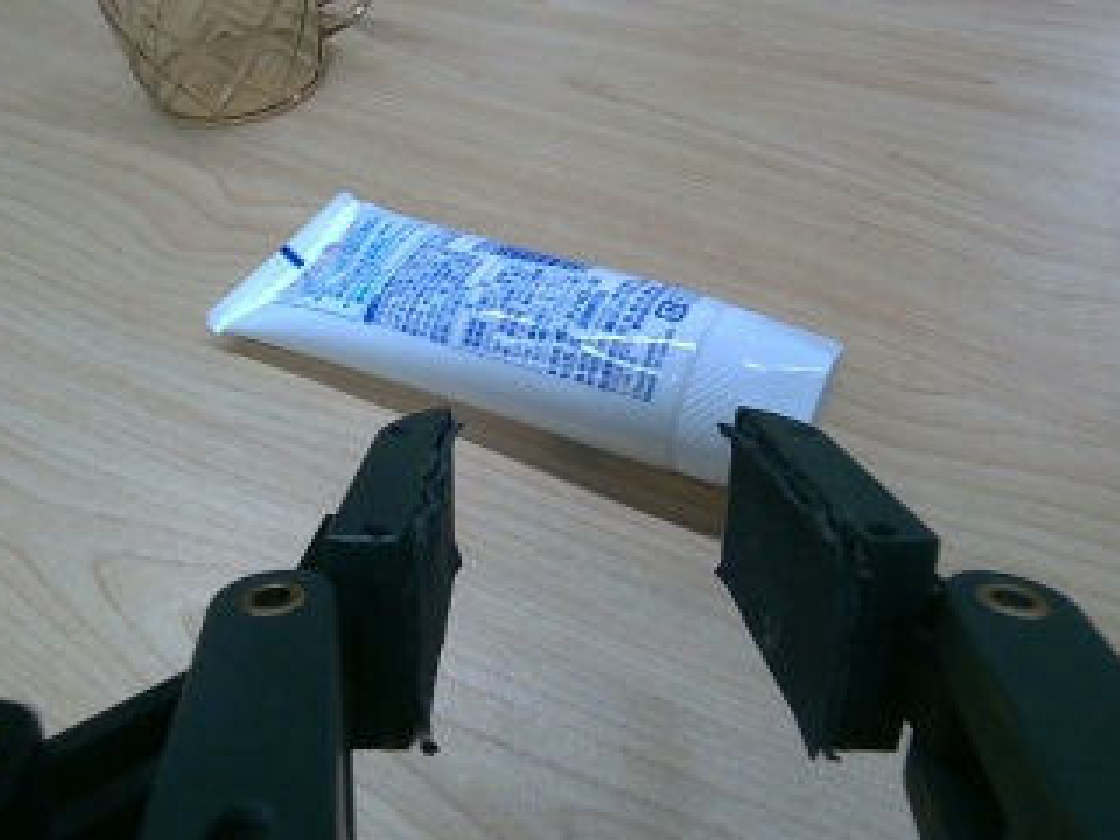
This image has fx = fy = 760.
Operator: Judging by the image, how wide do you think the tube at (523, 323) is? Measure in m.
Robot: 0.039 meters
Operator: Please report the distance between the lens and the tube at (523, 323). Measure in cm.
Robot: 16.8 centimeters
